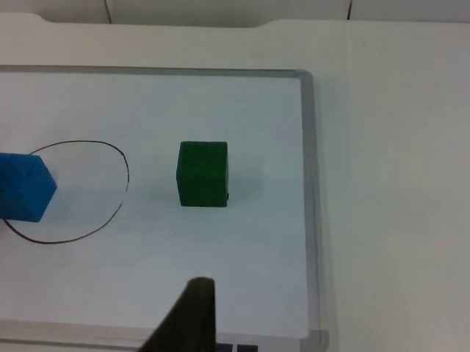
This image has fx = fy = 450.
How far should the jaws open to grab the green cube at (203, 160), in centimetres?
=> 5
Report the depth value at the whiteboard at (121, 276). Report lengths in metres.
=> 0.42
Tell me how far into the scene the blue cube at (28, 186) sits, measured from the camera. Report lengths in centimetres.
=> 43
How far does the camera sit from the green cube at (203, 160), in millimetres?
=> 439
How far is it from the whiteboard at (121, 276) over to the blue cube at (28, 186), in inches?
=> 5
